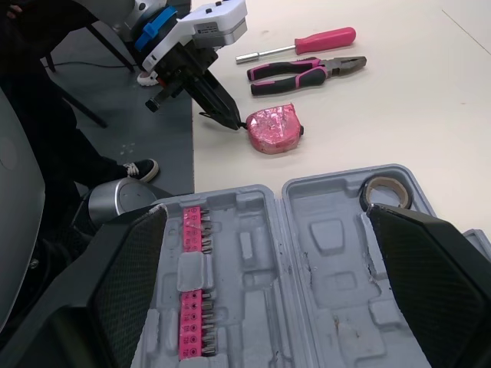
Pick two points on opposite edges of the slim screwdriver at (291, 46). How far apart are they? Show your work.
Physical size ≈ 17.1 cm
Edges: (235, 58), (355, 34)
Apparent size = √((355 - 235)² + (58 - 34)²) = 122 px
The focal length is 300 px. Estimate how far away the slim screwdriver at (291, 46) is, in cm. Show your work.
Distance = focal length × physical size / apparent size = 300 × 17.1 / 122 = 42.0 cm
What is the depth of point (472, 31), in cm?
42.8
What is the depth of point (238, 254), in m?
0.258
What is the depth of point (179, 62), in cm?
28.2
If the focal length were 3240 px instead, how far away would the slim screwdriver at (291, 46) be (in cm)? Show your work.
Distance = focal length × physical size / apparent size = 3240 × 17.1 / 122 = 454.1 cm
